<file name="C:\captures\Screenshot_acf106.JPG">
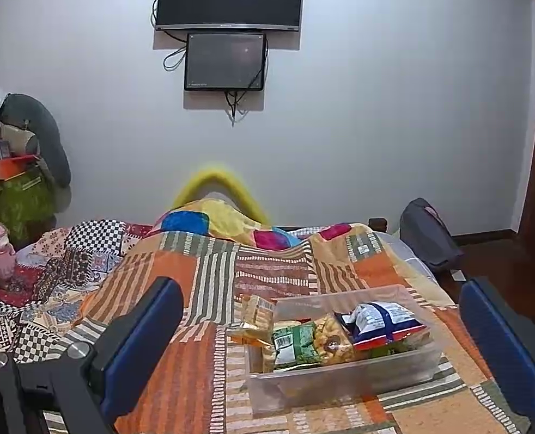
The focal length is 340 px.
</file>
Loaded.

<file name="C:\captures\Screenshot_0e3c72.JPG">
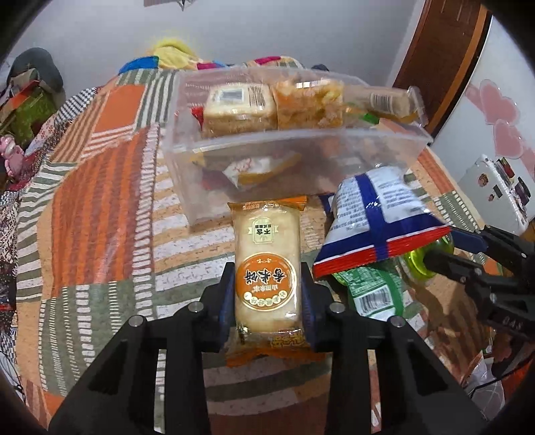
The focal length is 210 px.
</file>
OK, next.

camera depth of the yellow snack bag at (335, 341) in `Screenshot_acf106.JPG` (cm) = 38.1
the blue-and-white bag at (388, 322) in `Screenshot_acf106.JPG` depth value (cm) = 36.6
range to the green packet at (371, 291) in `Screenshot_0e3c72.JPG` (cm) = 10.8
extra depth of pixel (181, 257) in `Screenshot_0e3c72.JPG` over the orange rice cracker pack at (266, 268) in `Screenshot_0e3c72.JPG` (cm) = 4.4
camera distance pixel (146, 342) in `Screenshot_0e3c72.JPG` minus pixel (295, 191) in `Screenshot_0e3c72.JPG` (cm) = -11.7
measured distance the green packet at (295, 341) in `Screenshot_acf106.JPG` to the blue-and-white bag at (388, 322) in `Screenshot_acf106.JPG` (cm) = 11.2
